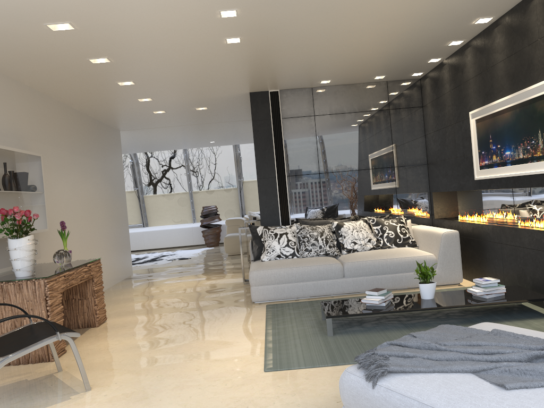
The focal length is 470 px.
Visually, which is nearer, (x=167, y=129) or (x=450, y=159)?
(x=450, y=159)

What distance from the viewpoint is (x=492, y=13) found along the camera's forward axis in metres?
4.64

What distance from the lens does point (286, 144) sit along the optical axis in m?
7.12

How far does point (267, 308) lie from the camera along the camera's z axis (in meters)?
5.42

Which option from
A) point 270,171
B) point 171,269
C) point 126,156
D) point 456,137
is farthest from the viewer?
point 126,156

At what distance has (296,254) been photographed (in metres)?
6.26

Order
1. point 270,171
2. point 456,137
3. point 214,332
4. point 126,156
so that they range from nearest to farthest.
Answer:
point 214,332, point 456,137, point 270,171, point 126,156

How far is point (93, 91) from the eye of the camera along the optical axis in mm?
6283

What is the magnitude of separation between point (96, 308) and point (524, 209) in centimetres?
494

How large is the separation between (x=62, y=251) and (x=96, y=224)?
2.84 metres

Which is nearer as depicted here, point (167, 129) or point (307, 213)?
point (307, 213)

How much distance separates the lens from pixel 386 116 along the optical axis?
7153mm

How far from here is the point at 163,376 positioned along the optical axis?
356cm

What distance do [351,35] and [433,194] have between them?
312 cm

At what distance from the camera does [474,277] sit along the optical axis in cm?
590

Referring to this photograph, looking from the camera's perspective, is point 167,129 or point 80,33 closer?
point 80,33

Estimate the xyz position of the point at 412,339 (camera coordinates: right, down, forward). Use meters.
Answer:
(0.69, 0.66, 2.31)

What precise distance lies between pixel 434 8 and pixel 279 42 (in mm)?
1548

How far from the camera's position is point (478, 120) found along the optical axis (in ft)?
17.7

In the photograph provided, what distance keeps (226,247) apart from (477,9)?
26.2 feet

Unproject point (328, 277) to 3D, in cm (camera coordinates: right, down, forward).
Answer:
(69, 90, 576)

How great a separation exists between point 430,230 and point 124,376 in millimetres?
4269

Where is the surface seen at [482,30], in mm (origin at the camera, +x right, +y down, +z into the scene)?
(2295, -1895, 5146)
